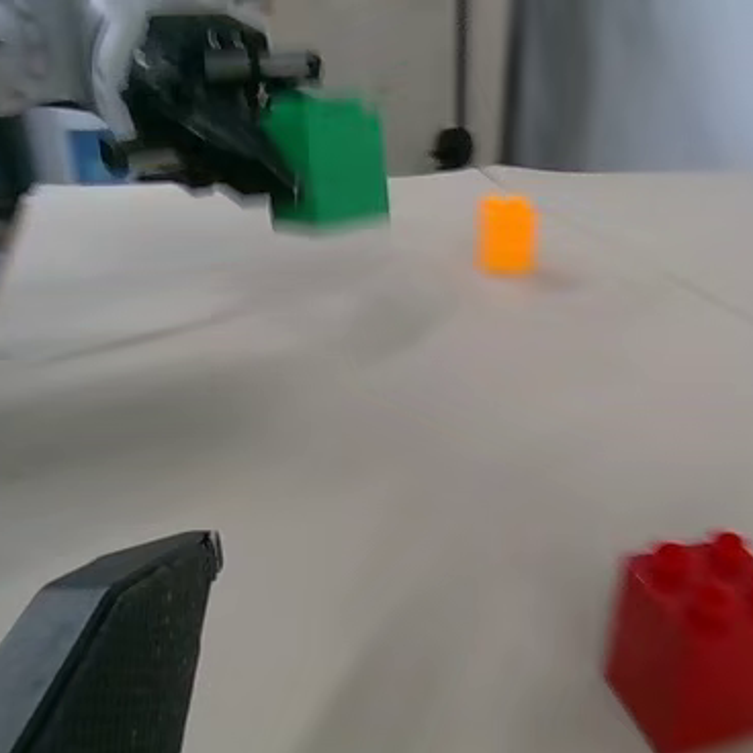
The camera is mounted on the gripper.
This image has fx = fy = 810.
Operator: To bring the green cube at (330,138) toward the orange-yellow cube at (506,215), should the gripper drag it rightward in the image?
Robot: Yes.
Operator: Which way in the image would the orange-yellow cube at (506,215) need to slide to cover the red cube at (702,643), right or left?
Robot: Right.
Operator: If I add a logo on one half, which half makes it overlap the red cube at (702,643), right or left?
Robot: Right.
